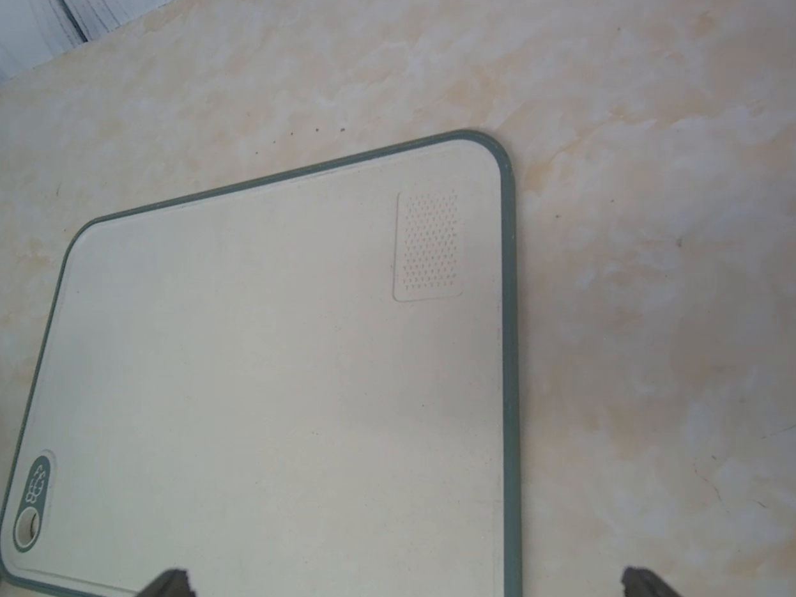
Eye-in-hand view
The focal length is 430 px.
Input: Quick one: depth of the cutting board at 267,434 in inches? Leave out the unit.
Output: 10.4
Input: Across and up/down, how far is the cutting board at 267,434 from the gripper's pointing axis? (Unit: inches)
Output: 3.6 left / 3.5 down
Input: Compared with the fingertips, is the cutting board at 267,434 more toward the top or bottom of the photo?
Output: top
